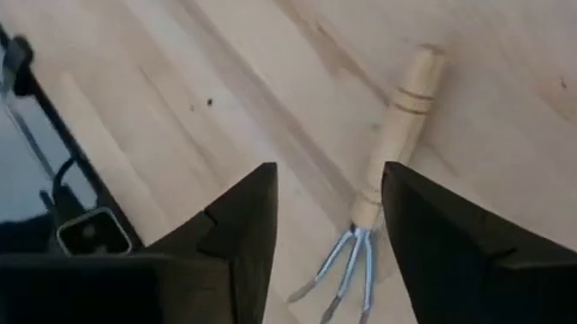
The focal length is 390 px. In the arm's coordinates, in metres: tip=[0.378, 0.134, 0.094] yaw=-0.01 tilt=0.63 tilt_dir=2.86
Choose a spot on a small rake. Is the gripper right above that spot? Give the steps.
Small rake: pixel (399, 121)
Where the gripper would land: (420, 120)
Error right in the image: about -0.010 m
Error up in the image: about -0.002 m
Image right, in the arm's axes = (cos(yaw), sin(yaw)) = (cos(-0.01), sin(-0.01)) = (1.000, -0.010)
Image up, in the arm's axes = (-sin(yaw), cos(yaw)) = (0.010, 1.000)
Move = error right * image right + error up * image up = -0.010 * (1.000, -0.010) + (-0.002) * (0.010, 1.000) = (-0.010, -0.002) m
Goal = tip + move = (0.378, 0.134) + (-0.010, -0.002) = (0.368, 0.132) m
Length of the move = sqrt((-0.010)^2 + (-0.002)^2) = 0.010 m
Lined up (within 0.02 m)? 0.010 < 0.02, so yes
